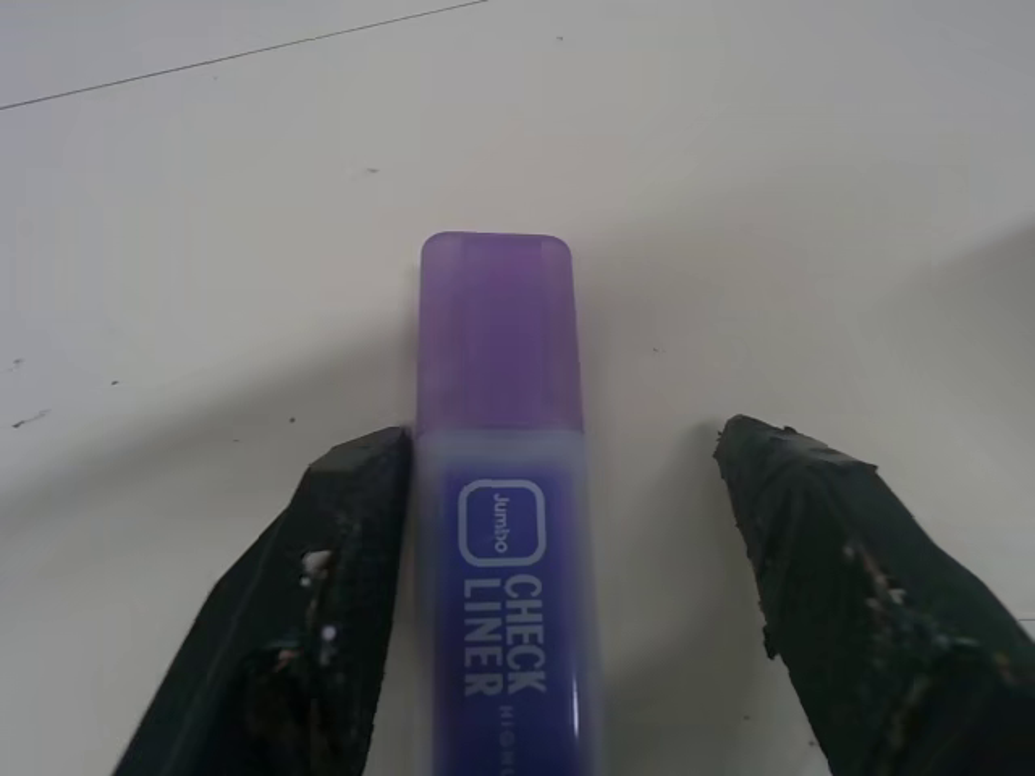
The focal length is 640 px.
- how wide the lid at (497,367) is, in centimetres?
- 2.5 cm.
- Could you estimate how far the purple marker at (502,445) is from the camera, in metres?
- 0.092 m.
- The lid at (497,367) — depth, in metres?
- 0.097 m.
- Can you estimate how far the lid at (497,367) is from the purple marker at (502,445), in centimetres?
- 1.3 cm.
